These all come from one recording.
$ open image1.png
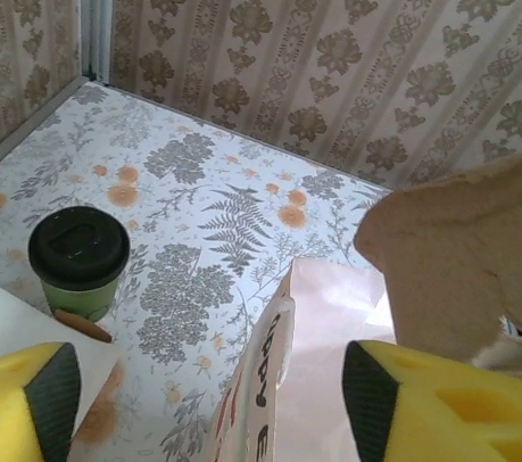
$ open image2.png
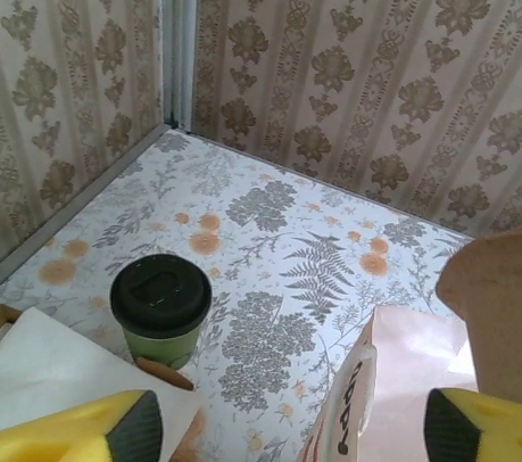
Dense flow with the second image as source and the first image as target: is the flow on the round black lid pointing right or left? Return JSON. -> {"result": "left"}
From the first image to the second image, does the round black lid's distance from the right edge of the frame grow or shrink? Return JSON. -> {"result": "shrink"}
